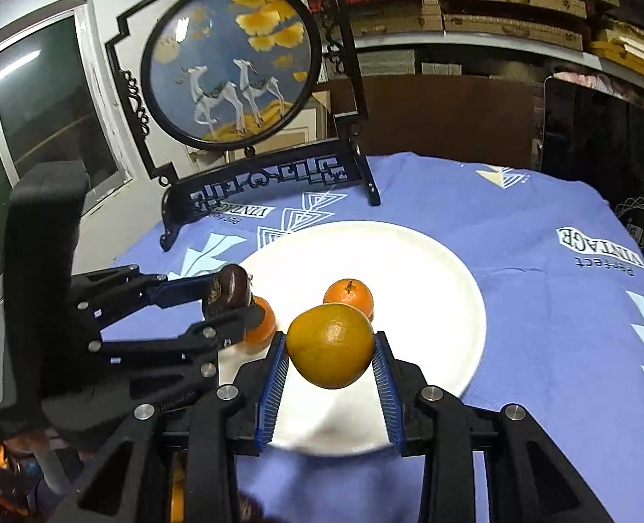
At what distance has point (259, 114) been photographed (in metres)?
0.404

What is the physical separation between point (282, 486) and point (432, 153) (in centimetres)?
112.3

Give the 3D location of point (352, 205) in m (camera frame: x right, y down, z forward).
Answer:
(0.047, -0.089, 0.444)

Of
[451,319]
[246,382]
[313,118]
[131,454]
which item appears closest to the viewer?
[131,454]

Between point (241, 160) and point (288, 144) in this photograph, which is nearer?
point (241, 160)

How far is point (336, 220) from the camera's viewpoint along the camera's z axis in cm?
41.7

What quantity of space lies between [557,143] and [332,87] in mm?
907

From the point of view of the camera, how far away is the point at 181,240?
470 millimetres

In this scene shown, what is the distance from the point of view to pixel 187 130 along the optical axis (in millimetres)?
410

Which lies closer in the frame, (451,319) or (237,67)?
(451,319)

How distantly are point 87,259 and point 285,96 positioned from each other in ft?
3.996

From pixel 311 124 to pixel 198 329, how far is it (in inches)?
46.58

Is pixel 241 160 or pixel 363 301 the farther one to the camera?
pixel 241 160

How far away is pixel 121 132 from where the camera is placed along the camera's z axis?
1.014 m

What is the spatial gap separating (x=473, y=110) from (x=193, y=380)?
1100mm

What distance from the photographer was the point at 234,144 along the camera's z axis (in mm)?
430

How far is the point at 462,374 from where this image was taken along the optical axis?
170 mm

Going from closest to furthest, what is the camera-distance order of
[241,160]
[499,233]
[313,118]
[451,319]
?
[451,319] < [499,233] < [241,160] < [313,118]

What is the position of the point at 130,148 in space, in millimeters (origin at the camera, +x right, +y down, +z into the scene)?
(-940, -552, 1079)

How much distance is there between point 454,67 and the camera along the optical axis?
793 mm

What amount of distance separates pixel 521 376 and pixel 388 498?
14.1 cm

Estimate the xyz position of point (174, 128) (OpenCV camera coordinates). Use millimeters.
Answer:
(-255, -228, 403)

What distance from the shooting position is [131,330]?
317 mm
